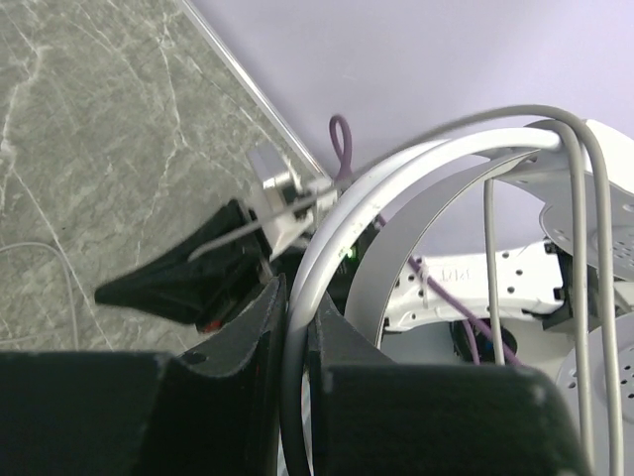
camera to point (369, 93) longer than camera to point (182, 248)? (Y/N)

Y

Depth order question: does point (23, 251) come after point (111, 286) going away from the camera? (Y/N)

Y

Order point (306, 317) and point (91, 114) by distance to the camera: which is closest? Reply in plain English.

Point (306, 317).

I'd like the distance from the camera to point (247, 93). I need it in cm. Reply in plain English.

Maybe 69.5 cm.

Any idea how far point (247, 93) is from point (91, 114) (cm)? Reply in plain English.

The distance is about 27.9 cm.

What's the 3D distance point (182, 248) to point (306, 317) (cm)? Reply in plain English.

I'd say 22.5 cm.

